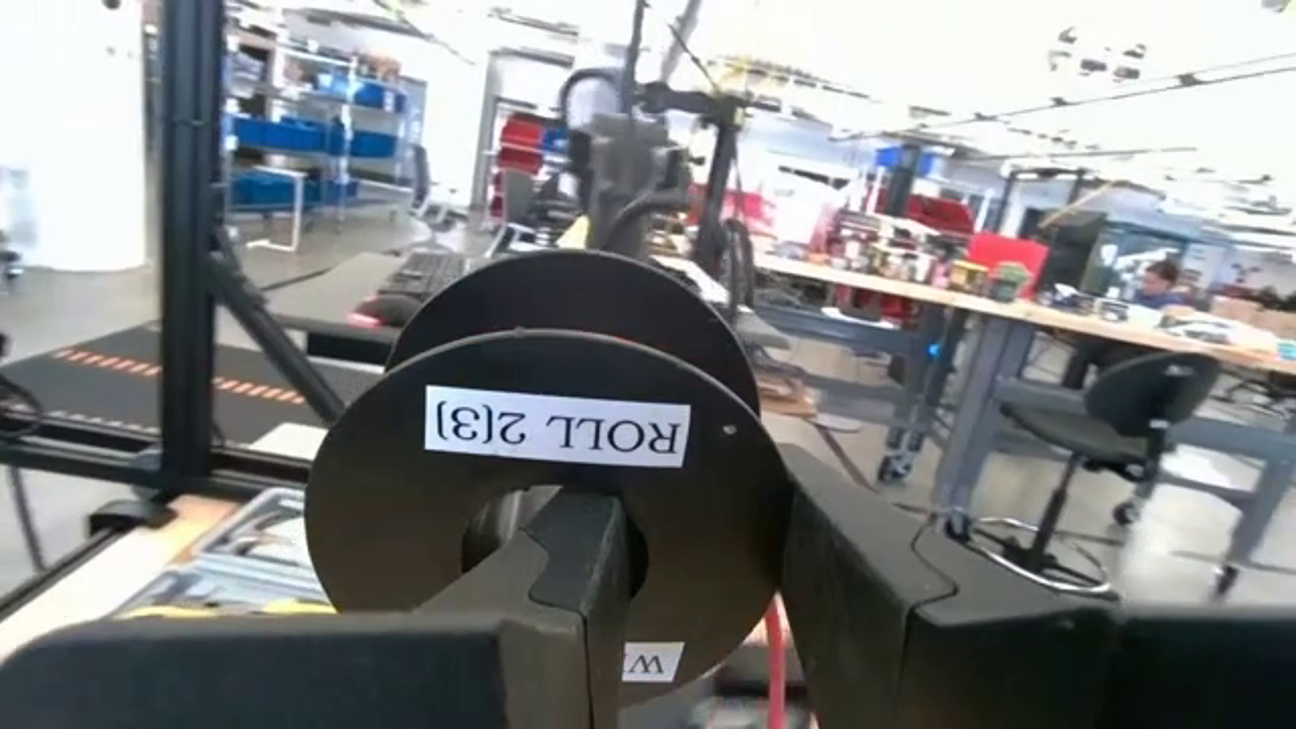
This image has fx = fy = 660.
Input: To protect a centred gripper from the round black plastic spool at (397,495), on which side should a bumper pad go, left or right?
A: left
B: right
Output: A: left
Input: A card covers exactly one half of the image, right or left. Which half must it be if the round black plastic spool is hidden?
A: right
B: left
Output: B: left
